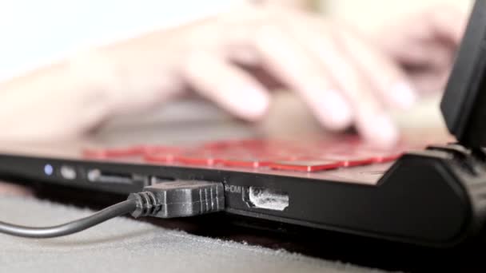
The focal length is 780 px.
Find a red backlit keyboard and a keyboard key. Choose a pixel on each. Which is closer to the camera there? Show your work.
Red backlit keyboard: pixel (263, 153), depth: about 28.5 cm
Keyboard key: pixel (307, 165), depth: about 22.7 cm
Comparison: 22.7 < 28.5
Answer: keyboard key
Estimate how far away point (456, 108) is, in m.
0.211
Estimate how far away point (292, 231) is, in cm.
22.5
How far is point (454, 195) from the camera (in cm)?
20.0
